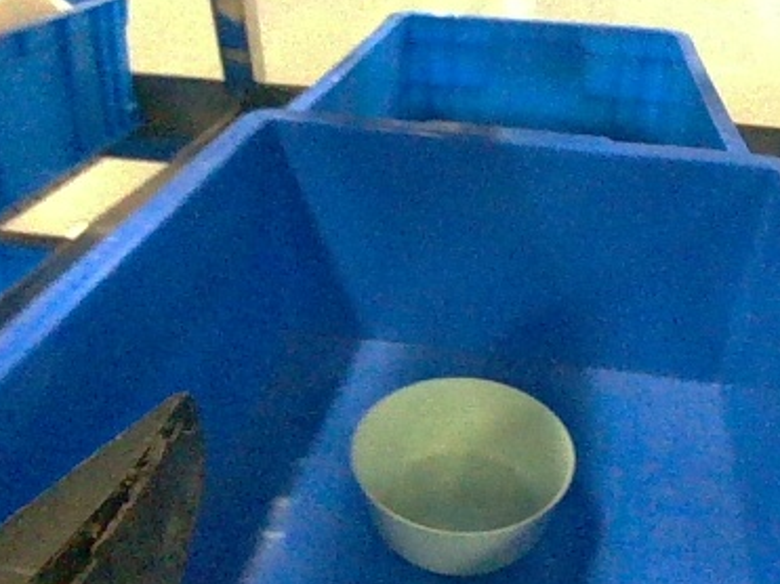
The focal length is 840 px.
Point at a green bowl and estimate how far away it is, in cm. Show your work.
Position in the image: (463, 473)
Edges: (389, 396), (534, 541)
Size in the image = sqrt((534 - 389)^2 + (541 - 396)^2) = 205 px
Physical size: about 11.8 cm
Distance from the camera = focal length * physical size / size in the image = 840 * 11.8 / 205 = 48.4 cm
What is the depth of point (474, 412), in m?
0.505
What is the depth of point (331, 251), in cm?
59.4
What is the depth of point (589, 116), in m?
0.950
